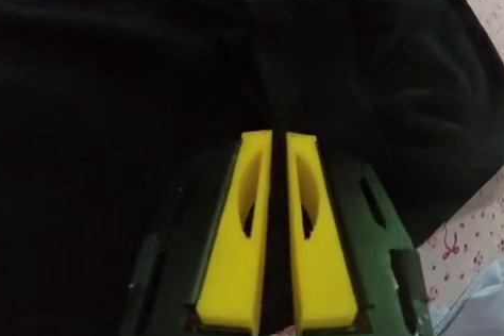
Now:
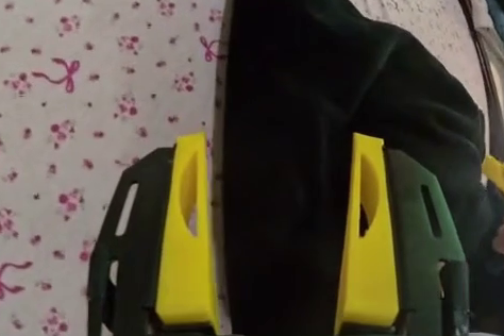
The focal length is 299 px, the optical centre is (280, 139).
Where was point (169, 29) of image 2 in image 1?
hidden
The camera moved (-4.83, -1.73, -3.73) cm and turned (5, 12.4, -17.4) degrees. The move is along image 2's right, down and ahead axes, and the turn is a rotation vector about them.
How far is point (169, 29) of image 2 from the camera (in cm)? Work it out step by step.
Same point in image 1: hidden, so can't triangulate
Depth by eye ≈ 25.8 cm
